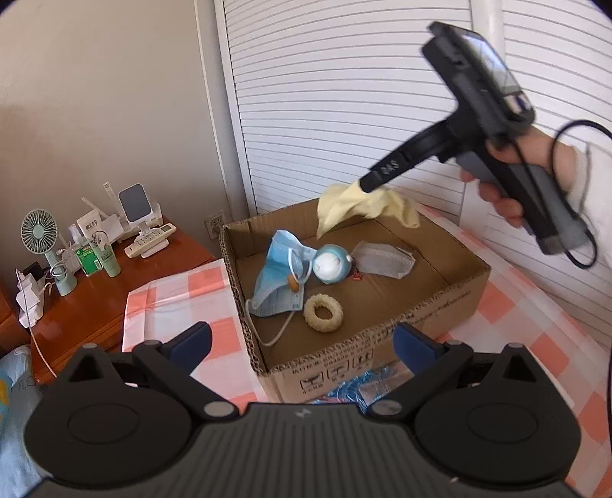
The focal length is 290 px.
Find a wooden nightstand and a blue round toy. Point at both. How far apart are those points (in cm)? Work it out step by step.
Wooden nightstand: at (88, 315), depth: about 43.5 cm
Blue round toy: at (332, 263), depth: about 32.2 cm
Offset in the image plane: about 46.8 cm
Depth offset = 43.5 - 32.2 = 11.3 cm
Total distance = sqrt(offset in the image plane^2 + depth offset^2) = sqrt(46.8^2 + 11.3^2) = 48.1 cm
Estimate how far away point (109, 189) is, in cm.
59.9
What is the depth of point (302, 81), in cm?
58.7
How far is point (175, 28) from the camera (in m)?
0.588
